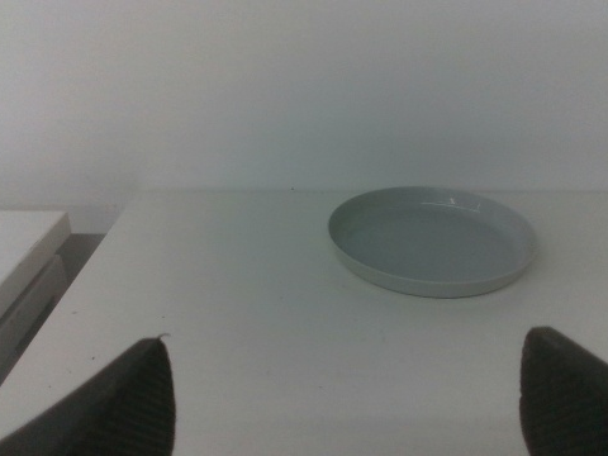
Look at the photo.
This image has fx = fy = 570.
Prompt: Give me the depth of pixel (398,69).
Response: roughly 22.9 in

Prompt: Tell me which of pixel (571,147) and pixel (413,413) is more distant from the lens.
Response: pixel (571,147)

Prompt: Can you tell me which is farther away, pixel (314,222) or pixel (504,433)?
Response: pixel (314,222)

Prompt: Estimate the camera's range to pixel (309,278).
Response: roughly 19.0 in

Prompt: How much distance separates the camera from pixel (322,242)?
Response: roughly 21.1 in

